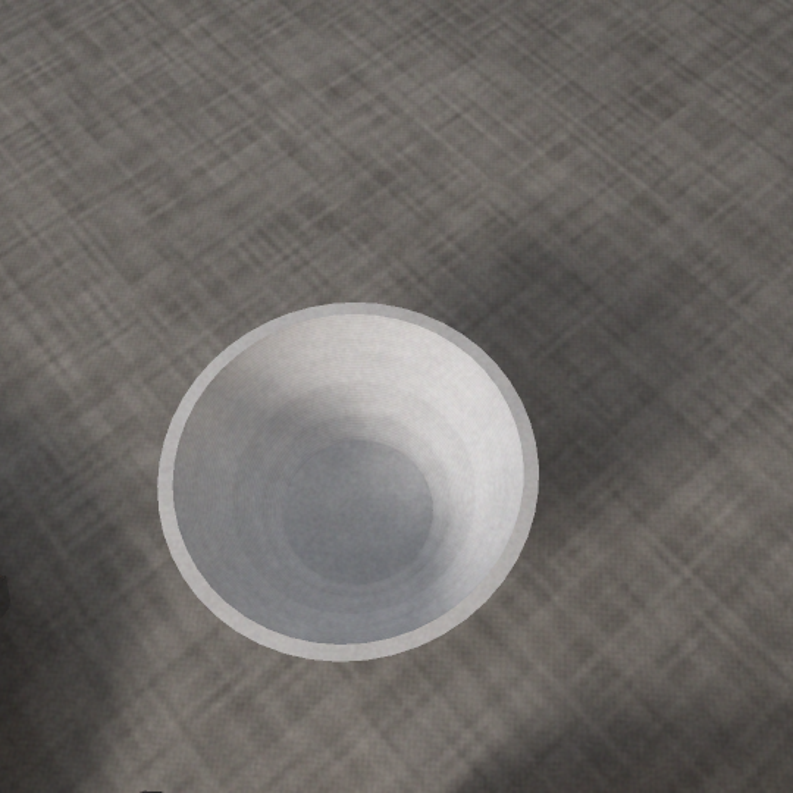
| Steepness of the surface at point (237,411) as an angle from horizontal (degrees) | 59° |
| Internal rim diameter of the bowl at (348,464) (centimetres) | 7.7 cm |
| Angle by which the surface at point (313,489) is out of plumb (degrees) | 90° |
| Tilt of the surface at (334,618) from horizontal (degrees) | 58° |
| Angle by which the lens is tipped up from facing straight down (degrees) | 26° |
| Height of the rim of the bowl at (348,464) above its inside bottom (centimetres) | 3.2 cm |
